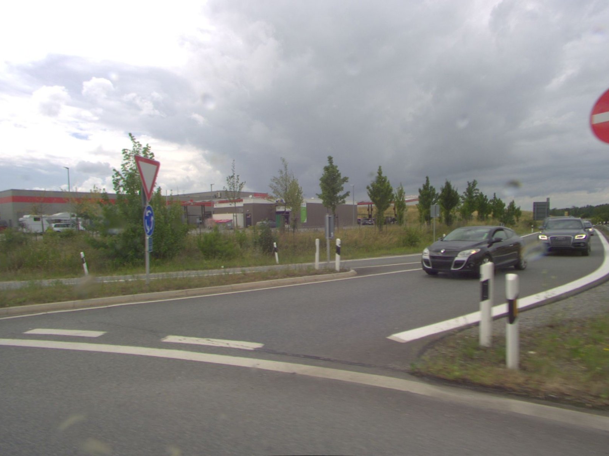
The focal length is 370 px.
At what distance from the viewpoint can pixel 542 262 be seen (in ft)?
46.4

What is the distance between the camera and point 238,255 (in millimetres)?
20631

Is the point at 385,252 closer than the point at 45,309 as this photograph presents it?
No

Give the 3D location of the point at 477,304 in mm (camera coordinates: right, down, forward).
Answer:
(3220, 1374, 6887)

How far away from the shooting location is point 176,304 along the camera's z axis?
7654 mm

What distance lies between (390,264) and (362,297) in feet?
24.7

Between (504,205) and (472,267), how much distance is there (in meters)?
77.3

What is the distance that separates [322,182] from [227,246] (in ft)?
42.6

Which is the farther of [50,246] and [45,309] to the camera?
[50,246]

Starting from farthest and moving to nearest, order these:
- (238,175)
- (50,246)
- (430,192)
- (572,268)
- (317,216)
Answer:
(317,216) > (430,192) > (238,175) > (50,246) > (572,268)

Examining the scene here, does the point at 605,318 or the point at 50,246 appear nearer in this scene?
the point at 605,318

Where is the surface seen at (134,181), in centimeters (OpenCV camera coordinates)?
(-919, -241, 2042)

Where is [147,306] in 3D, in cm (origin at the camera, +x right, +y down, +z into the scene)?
(-313, 150, 748)

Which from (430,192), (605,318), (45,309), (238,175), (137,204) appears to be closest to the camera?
(605,318)

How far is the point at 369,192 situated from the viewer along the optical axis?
109 feet

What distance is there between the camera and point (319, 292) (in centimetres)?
867

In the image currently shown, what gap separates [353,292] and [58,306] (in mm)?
6123

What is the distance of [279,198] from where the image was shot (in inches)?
1181

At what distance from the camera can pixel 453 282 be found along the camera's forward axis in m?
9.77

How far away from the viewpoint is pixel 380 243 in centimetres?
2753

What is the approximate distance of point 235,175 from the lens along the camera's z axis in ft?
108

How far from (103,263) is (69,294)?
13.2m

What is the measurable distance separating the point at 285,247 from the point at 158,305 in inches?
644
